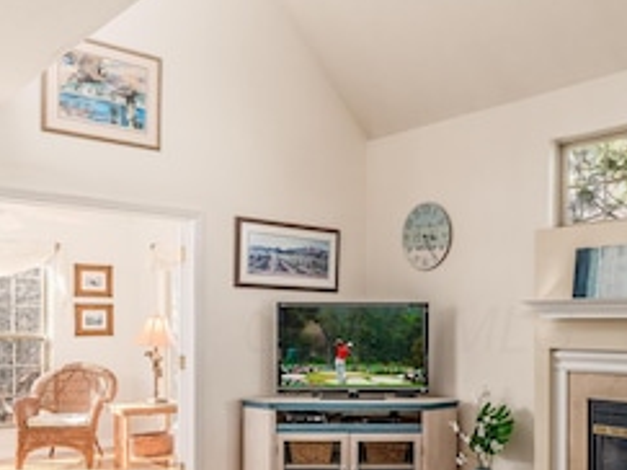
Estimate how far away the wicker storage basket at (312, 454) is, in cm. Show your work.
Edges: (284, 453), (340, 452)
Physical size ≈ 36.0 cm
Apparent size = √((340 − 284)² + (453 − 452)²) = 56 px
Focal length ≈ 760 px
Depth = focal length × physical size / apparent size = 760 × 36.0 / 56 = 488.6 cm
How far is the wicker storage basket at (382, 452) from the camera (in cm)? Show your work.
Edges: (358, 452), (413, 452)
Physical size ≈ 36.2 cm
Apparent size = 413 − 358 = 55 px
Depth = focal length × physical size / apparent size = 760 × 36.2 / 55 = 500.2 cm
